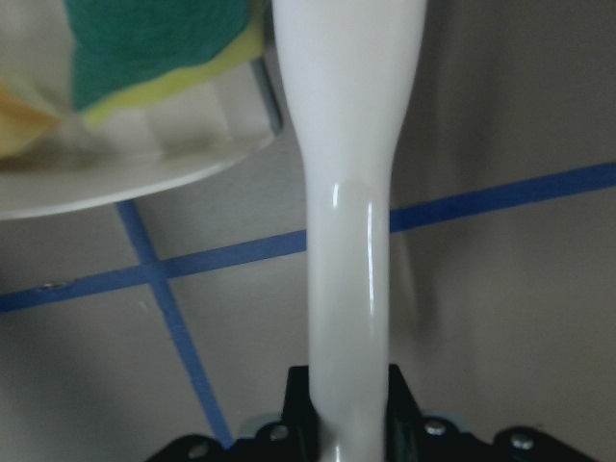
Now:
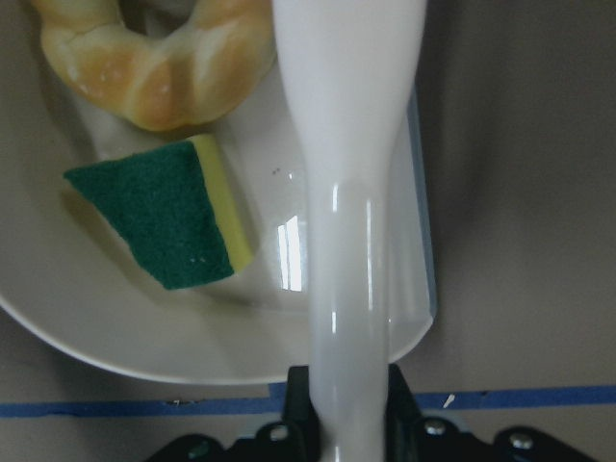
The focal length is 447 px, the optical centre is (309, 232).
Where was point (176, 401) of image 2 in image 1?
[48, 285]
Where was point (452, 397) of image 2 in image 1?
hidden
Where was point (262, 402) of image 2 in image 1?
[134, 272]
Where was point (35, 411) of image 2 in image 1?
out of view
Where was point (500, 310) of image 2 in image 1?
hidden
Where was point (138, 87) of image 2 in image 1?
out of view
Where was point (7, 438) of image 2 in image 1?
out of view
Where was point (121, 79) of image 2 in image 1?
out of view
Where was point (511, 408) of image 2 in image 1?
hidden
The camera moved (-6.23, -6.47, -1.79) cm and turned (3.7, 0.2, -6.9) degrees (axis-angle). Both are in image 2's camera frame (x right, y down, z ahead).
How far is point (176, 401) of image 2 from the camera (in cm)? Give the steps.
Same point in image 1: (48, 285)
Lens distortion: small
Without the rotation = (48, 285) rotated by (-3.7, -0.2, 6.9) degrees = (38, 282)
Disparity in x = 38 - 176 = -138 px
Pixels from centre = 38 - 309 = -271 px
Depth = (focal length * move right - pixels from centre * move ahead) / disparity = (447 * (-6.23) - (-271) * (-1.79)) / (-138) = (-2784.81 - 485.09) / (-138) = -3269.9 / (-138) = 23.7 cm
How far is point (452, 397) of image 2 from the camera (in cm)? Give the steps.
Same point in image 1: hidden, so can't triangulate
Depth ≈ 21.0 cm
